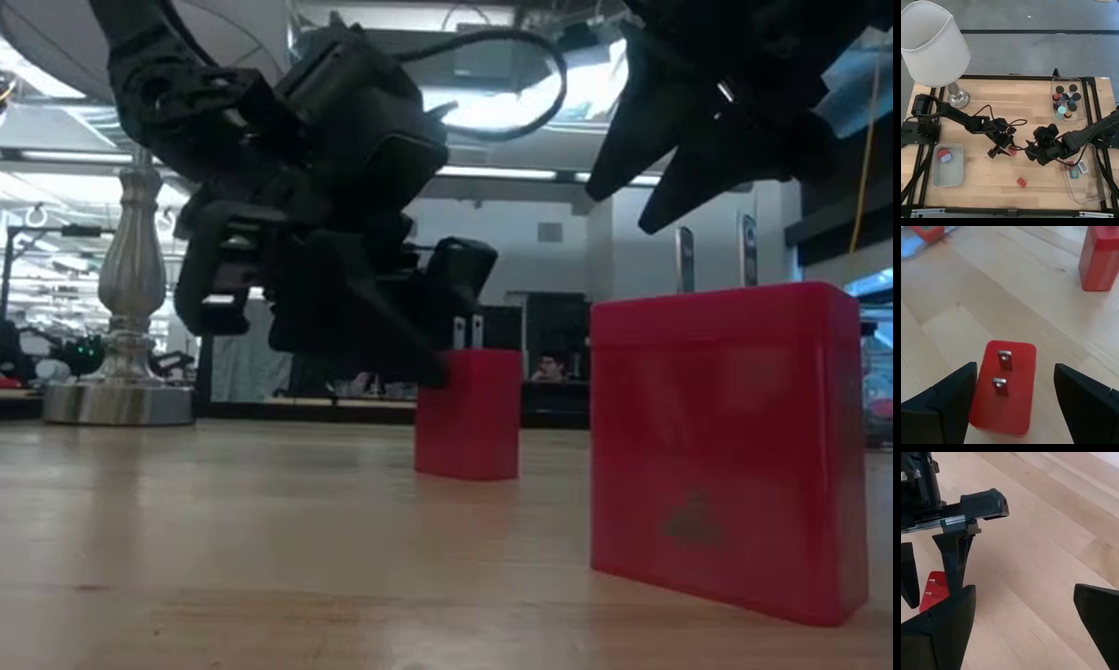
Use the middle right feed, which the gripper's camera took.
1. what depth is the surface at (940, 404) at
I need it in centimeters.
~6.0 cm
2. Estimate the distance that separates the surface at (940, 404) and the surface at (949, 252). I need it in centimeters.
~25.6 cm
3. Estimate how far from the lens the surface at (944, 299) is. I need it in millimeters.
~213 mm
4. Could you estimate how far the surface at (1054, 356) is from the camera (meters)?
~0.163 m
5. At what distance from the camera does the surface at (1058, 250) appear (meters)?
~0.247 m
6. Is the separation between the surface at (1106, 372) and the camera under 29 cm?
yes
